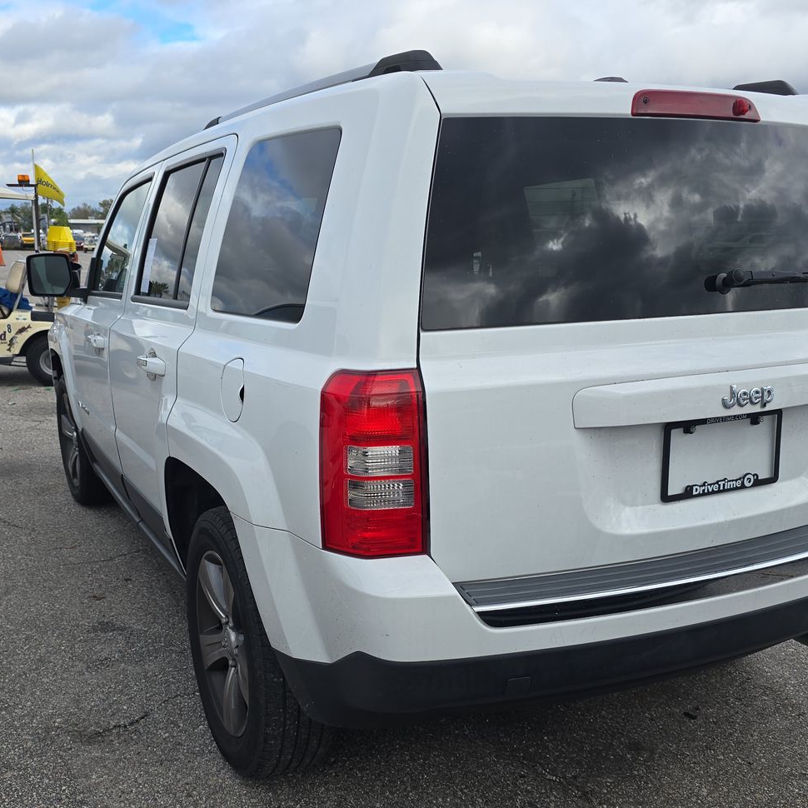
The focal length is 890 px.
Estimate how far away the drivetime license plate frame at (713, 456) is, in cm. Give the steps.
Opposite edges: (662, 463), (779, 448)
Real span ≈ 23.1 cm
Span in pixels = √((779 − 662)² + (463 − 448)²) = 118 px
Depth = focal length × real span / span in pixels = 890 × 23.1 / 118 = 174.2 cm
